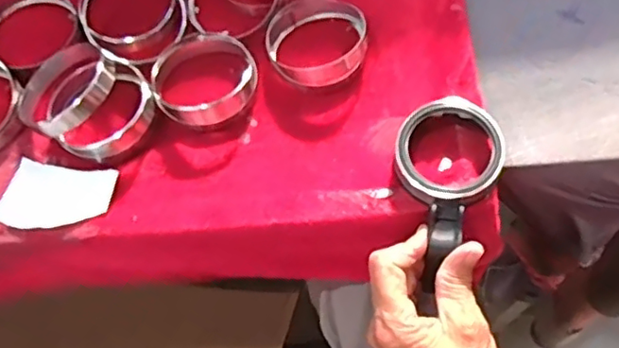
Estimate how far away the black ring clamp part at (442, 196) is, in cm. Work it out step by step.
Edge pixels: (501, 131), (419, 308)
True size ≈ 12.8 cm
Size in the image = √((501 − 419)² + (308 − 131)²) = 195 px
Focal length ≈ 610 px
Distance = focal length × true size ÷ size in the image = 610 × 12.8 ÷ 195 = 40.0 cm
